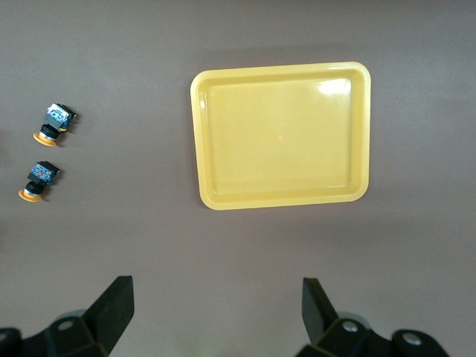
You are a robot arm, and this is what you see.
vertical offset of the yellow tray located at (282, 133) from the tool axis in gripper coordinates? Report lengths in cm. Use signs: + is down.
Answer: -10.3
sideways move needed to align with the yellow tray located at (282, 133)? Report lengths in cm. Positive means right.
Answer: 10.0
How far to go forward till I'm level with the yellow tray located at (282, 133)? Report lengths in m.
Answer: 0.420
